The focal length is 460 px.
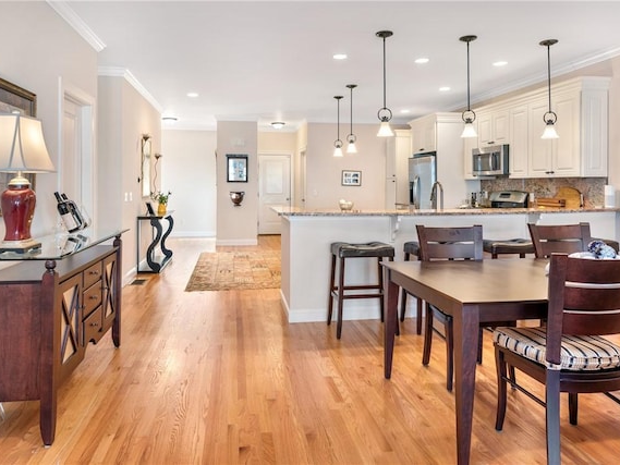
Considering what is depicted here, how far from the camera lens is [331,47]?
4394 millimetres

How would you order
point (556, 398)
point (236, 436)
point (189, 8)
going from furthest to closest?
point (189, 8) > point (236, 436) > point (556, 398)

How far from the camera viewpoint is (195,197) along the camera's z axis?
10980mm

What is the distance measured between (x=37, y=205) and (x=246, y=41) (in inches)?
92.3

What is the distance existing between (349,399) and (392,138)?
22.7 ft

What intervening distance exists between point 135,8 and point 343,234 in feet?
8.03

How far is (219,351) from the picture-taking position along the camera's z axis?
130 inches

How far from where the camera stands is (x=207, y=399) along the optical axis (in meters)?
2.52

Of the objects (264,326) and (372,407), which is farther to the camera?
(264,326)

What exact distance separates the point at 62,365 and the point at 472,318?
6.32 feet

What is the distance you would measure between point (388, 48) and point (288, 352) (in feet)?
9.96

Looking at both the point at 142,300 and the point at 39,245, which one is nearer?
the point at 39,245

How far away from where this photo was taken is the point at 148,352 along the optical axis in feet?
10.7

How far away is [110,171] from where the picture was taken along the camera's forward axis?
17.5 ft

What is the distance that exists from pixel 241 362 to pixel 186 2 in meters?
2.62

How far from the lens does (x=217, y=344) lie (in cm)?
344

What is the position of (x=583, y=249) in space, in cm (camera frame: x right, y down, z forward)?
(181, 12, 307)

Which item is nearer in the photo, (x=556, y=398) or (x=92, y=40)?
(x=556, y=398)

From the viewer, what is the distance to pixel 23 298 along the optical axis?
2.05 meters

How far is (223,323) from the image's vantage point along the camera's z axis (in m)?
3.98

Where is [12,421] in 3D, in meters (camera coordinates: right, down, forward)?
(-1.49, 0.95, 2.25)

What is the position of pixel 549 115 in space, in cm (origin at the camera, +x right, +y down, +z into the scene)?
(255, -124, 492)

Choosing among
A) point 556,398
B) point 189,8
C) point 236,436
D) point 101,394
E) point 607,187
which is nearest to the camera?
point 556,398
